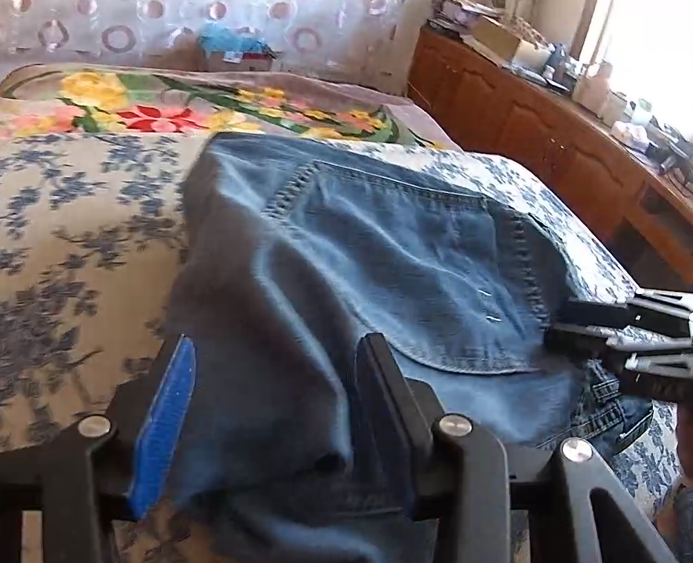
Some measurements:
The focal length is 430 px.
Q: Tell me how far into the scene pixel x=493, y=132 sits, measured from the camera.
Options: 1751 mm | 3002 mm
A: 1751 mm
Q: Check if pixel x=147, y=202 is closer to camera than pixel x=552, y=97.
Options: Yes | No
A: Yes
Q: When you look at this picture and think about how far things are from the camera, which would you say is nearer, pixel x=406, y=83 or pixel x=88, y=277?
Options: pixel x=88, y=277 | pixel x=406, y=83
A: pixel x=88, y=277
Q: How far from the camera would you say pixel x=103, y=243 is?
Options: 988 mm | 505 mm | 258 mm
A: 258 mm
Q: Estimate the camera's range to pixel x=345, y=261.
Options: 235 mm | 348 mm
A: 235 mm
